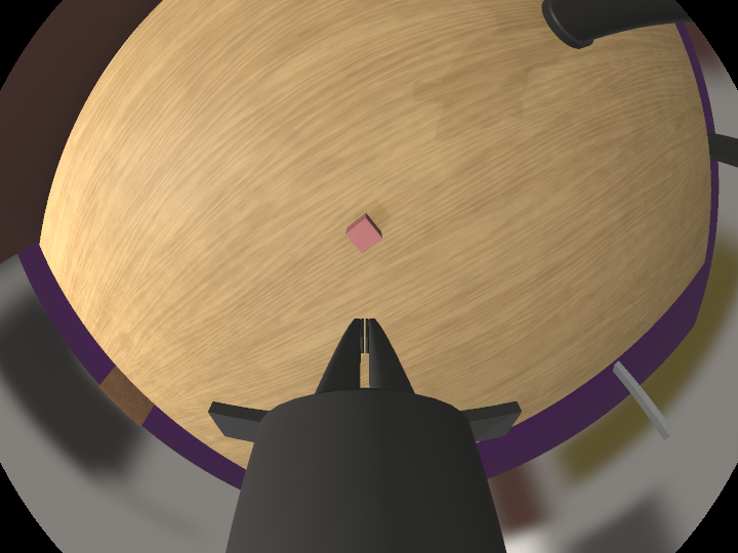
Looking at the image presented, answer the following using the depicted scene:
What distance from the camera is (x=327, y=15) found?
0.588ft

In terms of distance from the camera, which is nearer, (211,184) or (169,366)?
(211,184)

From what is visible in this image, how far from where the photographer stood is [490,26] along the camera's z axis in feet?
0.585

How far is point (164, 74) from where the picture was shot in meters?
0.186

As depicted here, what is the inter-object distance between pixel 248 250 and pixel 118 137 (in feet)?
0.986

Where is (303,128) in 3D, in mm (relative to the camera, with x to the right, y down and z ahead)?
(-71, -161, 242)

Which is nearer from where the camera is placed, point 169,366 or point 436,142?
point 436,142

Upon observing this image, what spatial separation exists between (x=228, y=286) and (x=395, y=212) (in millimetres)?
246

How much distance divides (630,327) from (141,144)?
103.2 centimetres

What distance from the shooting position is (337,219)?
0.946 feet

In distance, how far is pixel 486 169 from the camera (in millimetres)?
262

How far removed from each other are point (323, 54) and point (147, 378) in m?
0.736

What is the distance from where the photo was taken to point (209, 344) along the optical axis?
371mm

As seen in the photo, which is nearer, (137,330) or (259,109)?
(259,109)

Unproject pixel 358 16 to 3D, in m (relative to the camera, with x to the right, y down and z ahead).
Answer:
(-0.012, -0.290, 0.181)

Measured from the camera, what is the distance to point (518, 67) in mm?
201

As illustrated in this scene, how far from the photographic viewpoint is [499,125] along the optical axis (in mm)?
238
